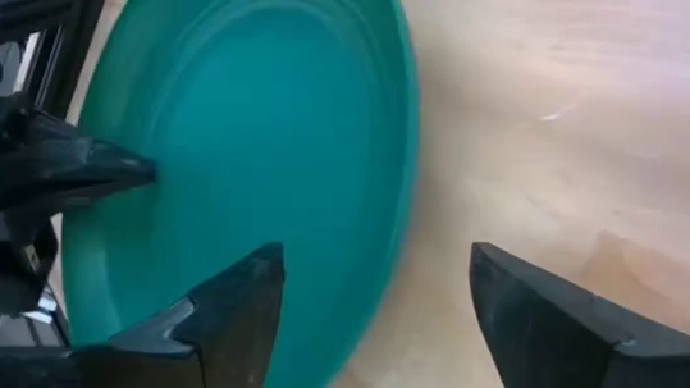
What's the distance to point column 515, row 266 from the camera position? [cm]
8.9
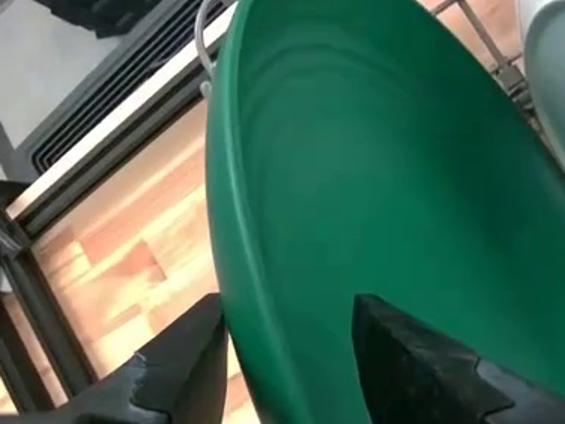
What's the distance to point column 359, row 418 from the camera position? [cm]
12.7
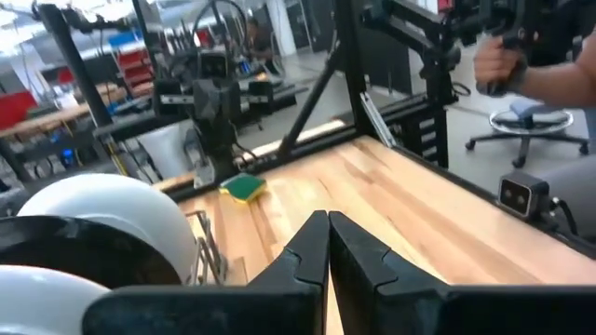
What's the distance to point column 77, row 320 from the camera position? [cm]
22.4
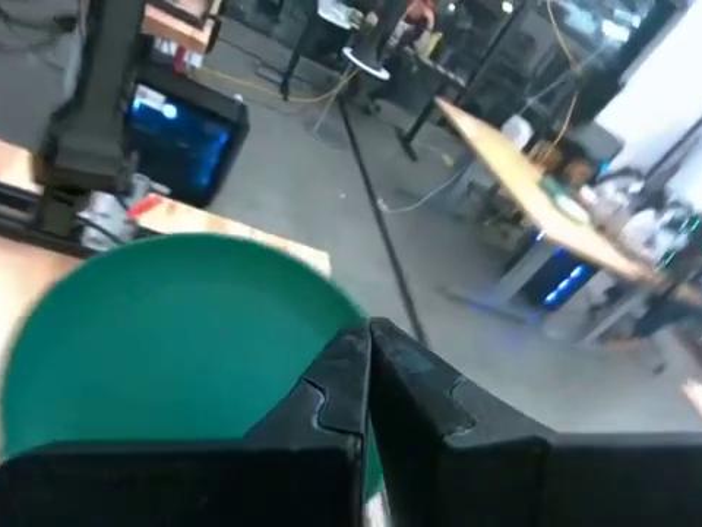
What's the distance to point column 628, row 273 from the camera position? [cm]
258.0
